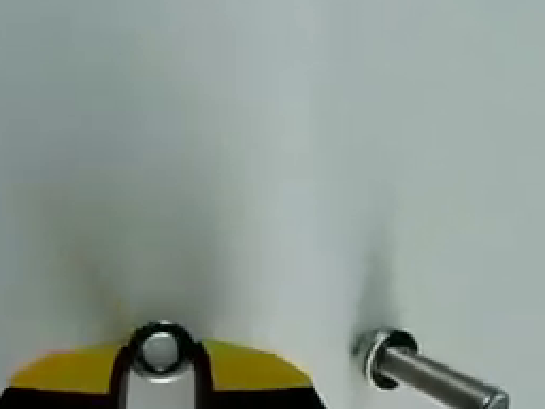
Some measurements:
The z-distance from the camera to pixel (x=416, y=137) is 6.1in.
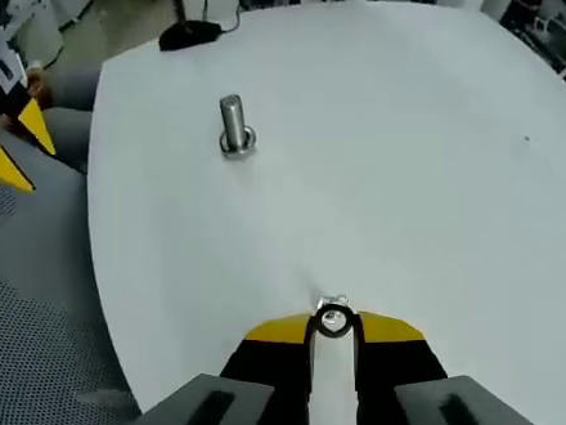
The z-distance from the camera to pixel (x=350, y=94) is 12.5in.
